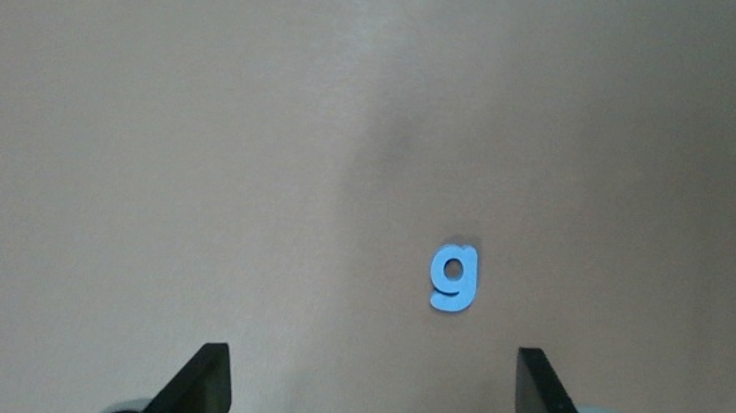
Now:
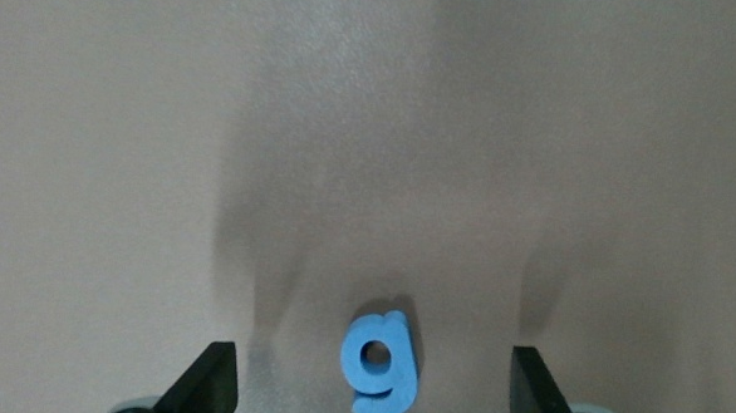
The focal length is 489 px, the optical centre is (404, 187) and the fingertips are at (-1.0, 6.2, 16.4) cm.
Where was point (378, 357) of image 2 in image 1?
[455, 269]
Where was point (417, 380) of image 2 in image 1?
[476, 290]
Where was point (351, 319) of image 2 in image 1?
[440, 244]
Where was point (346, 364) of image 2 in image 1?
[433, 269]
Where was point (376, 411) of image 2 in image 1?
[445, 304]
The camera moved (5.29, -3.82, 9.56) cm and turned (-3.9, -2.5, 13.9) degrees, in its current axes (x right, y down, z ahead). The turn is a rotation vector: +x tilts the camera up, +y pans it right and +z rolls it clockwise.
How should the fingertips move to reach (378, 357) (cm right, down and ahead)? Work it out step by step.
Match in image 1: (455, 269)
Lens distortion: small
Without the rotation = (455, 269) rotated by (3.9, 2.5, -13.9) degrees = (490, 219)
Disparity in y = 219 − 357 = -138 px
Pixels from centre = 219 − 187 = 32 px
Depth = (focal length × move down − pixels from centre × move ahead) ÷ disparity = (489 × (-3.82) − 32 × 9.56) ÷ (-138) = (-1867.98 − 305.92) ÷ (-138) = -2173.9 ÷ (-138) = 15.8 cm
Right of the camera = (x − centre x) × depth ÷ focal length = (378 − 404) × 15.8 ÷ 489 = -0.8 cm
Down from the camera = (y − centre y) × depth ÷ focal length = (357 − 187) × 15.8 ÷ 489 = 5.5 cm
Offset = (right, down, depth) − fingertips = (-0.8, 5.5, 15.8) − (-1.0, 6.2, 16.4) = (0.2, -0.7, -0.6) cm
Is that point where the fingertips would close? yes
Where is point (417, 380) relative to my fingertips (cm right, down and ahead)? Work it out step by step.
Match in image 1: (476, 290)
Lens distortion: small
Without the rotation = (476, 290) rotated by (3.9, 2.5, -13.9) degrees = (516, 234)
Disparity in y = 234 − 380 = -146 px
Pixels from centre = 234 − 187 = 47 px
Depth = (focal length × move down − pixels from centre × move ahead) ÷ disparity = (489 × (-3.82) − 47 × 9.56) ÷ (-146) = (-1867.98 − 449.32) ÷ (-146) = -2317.3 ÷ (-146) = 15.9 cm
Right of the camera = (x − centre x) × depth ÷ focal length = (417 − 404) × 15.9 ÷ 489 = 0.4 cm
Down from the camera = (y − centre y) × depth ÷ focal length = (380 − 187) × 15.9 ÷ 489 = 6.3 cm
Offset = (right, down, depth) − fingertips = (0.4, 6.3, 15.9) − (-1.0, 6.2, 16.4) = (1.4, 0.1, -0.5) cm
Is that point where the fingertips would close? yes
